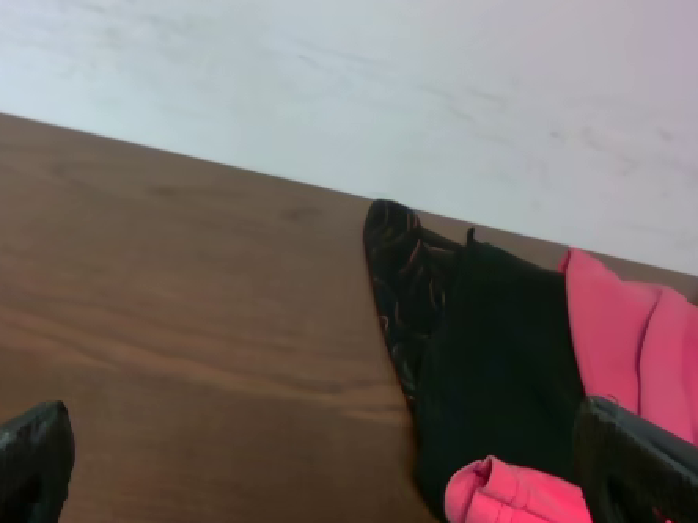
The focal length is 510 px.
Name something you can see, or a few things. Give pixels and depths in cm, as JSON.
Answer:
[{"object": "black garment", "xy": [488, 369], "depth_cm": 37.8}, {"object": "white wall", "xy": [370, 69], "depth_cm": 55.9}, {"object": "red shirt", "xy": [524, 504], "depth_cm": 23.5}]

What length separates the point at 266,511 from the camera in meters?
0.254

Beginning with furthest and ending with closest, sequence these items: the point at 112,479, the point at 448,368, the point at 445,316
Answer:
the point at 445,316 → the point at 448,368 → the point at 112,479

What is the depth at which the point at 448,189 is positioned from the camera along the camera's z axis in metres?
0.634

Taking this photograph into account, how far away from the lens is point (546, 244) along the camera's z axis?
2.156ft

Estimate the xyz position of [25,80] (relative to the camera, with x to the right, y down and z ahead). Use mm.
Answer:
(-359, -202, 540)

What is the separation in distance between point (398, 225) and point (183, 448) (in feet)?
1.118

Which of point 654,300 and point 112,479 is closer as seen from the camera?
point 112,479

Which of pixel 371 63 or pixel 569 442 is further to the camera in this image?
pixel 371 63

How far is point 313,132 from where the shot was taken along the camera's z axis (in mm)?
587

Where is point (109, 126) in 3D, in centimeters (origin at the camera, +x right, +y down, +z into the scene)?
(-27.7, -15.6, 56.9)

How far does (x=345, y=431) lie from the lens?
312 mm

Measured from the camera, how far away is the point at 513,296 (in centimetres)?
47.6

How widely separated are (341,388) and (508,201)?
1.319 feet

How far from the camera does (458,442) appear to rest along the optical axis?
308mm

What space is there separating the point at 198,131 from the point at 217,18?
0.124 meters

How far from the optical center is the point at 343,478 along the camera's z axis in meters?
0.284

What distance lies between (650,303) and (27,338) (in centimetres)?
50.7
